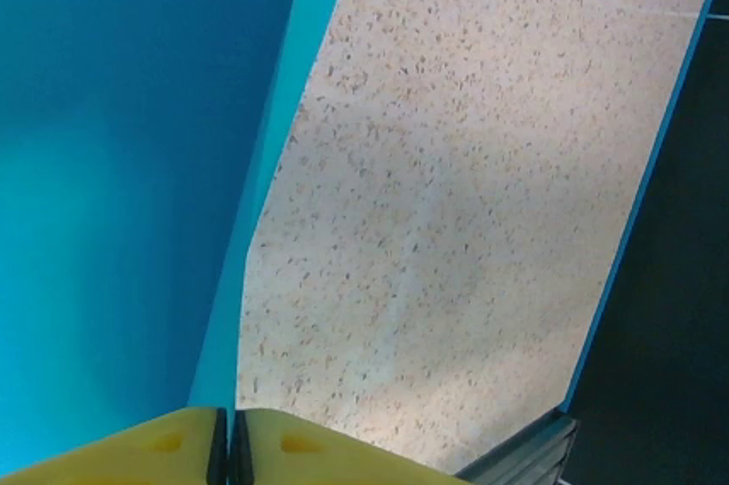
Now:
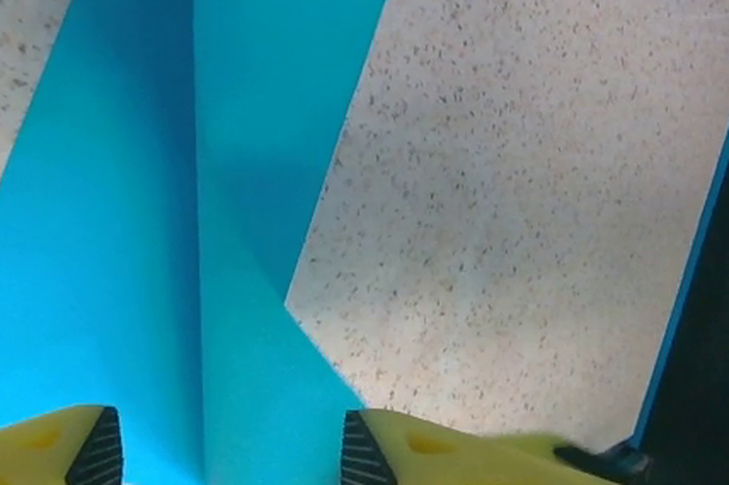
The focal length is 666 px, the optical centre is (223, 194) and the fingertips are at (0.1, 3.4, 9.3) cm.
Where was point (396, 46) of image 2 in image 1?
[358, 11]
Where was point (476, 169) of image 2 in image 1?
[434, 145]
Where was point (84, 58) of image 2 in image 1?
out of view
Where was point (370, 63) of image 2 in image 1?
[331, 30]
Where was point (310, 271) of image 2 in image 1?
[261, 257]
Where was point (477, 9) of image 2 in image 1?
out of view
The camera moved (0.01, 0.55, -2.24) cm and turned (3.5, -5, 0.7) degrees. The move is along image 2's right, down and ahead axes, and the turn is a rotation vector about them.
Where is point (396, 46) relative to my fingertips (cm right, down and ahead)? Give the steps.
In image 1: (358, 11)
Lens distortion: small
Corrected for the turn = (358, 11) rotated by (-3.5, 5, -0.7) degrees = (415, 49)
Disparity in x = 415 - 396 = 19 px
Pixels from centre = 415 - 223 = 192 px
Depth = (focal length × move right - pixels from centre × move ahead) / disparity = (666 × 0.01 - 192 × (-2.24)) / 19 = (6.66 - (-430.08)) / 19 = 436.74 / 19 = 23.0 cm
Right of the camera = (x - centre x) × depth / focal length = (396 - 223) × 23.0 / 666 = 6.0 cm
Down from the camera = (y - centre y) × depth / focal length = (46 - 194) × 23.0 / 666 = -5.1 cm
From the fingertips = (right, down, depth) - fingertips = (6.0, -5.1, 23.0) - (0.1, 3.4, 9.3) = (5.9, -8.5, 13.7) cm
Between the fingers? no
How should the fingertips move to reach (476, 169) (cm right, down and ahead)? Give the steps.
In image 1: (434, 145)
Lens distortion: small
Corrected for the turn = (434, 145) rotated by (-3.5, 5, -0.7) degrees = (499, 182)
Disparity in x = 499 - 476 = 23 px
Pixels from centre = 499 - 223 = 276 px
Depth = (focal length × move right - pixels from centre × move ahead) / disparity = (666 × 0.01 - 276 × (-2.24)) / 23 = (6.66 - (-618.24)) / 23 = 624.9 / 23 = 27.2 cm
Right of the camera = (x - centre x) × depth / focal length = (476 - 223) × 27.2 / 666 = 10.3 cm
Down from the camera = (y - centre y) × depth / focal length = (169 - 194) × 27.2 / 666 = -1.0 cm
From the fingertips = (right, down, depth) - fingertips = (10.3, -1.0, 27.2) - (0.1, 3.4, 9.3) = (10.2, -4.4, 17.9) cm
Between the fingers? no
